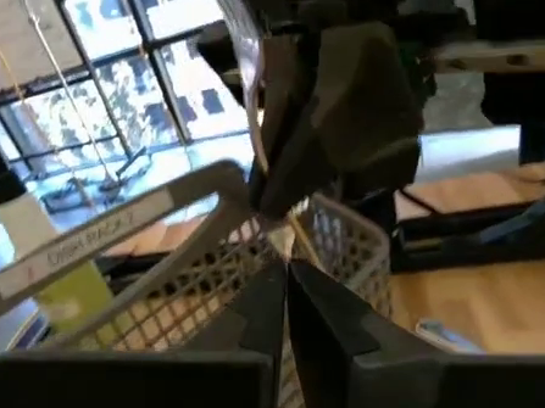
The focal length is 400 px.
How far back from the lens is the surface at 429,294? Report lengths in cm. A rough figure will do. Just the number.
37
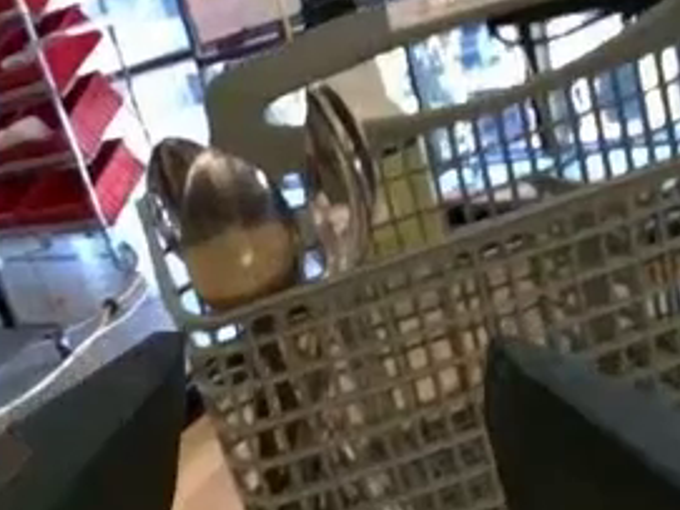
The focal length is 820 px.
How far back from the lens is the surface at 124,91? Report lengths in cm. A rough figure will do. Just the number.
363
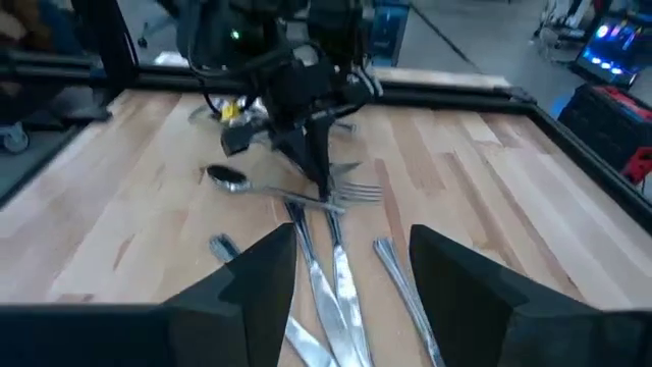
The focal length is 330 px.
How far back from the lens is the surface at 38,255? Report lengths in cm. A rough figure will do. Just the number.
30
